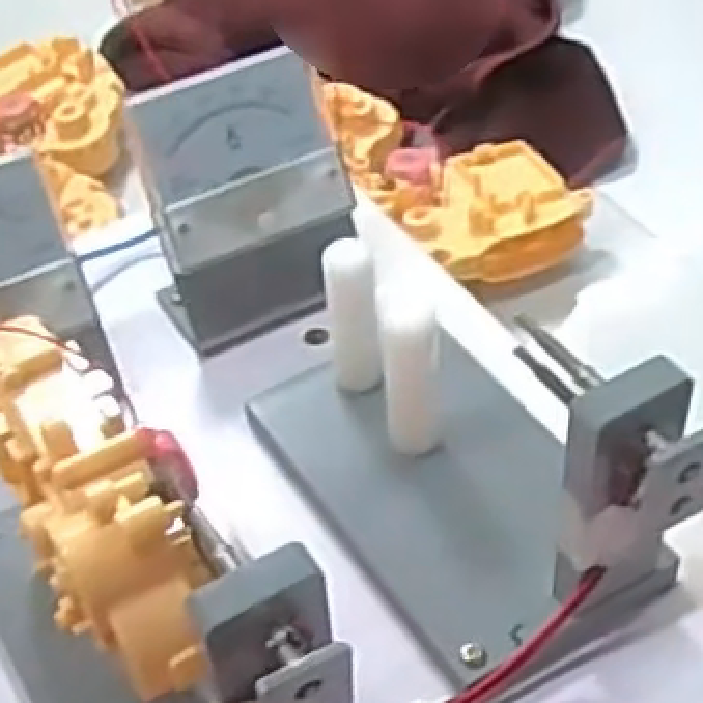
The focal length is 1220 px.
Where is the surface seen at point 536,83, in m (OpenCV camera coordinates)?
(0.086, -0.125, 0.589)

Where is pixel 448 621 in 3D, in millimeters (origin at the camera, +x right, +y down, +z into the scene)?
(26, 72, 321)

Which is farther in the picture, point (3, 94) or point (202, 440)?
point (3, 94)

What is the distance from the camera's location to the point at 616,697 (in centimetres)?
30.9

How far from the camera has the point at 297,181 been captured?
395 mm

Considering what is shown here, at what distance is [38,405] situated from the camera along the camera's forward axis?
0.280 m

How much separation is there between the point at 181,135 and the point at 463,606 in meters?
0.167

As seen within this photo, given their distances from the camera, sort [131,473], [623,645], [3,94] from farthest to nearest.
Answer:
[3,94]
[623,645]
[131,473]

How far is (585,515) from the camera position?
0.937ft

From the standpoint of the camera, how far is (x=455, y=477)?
13.79 inches

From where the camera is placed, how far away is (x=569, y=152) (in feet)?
1.866

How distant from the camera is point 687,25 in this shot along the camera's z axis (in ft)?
2.099

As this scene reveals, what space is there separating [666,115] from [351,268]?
30.5cm

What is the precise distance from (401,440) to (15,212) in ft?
0.431

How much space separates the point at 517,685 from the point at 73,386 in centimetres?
13.4

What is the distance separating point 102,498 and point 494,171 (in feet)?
1.023

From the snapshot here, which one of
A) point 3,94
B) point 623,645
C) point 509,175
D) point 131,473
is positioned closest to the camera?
point 131,473

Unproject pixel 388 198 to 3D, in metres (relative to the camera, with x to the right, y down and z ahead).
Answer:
(0.015, -0.062, 0.502)

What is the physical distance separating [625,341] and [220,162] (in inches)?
7.77

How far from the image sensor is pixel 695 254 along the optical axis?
1.757 feet

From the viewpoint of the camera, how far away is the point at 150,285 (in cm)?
43.2

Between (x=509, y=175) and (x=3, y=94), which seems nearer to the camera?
(x=509, y=175)

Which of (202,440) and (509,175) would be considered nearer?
(202,440)
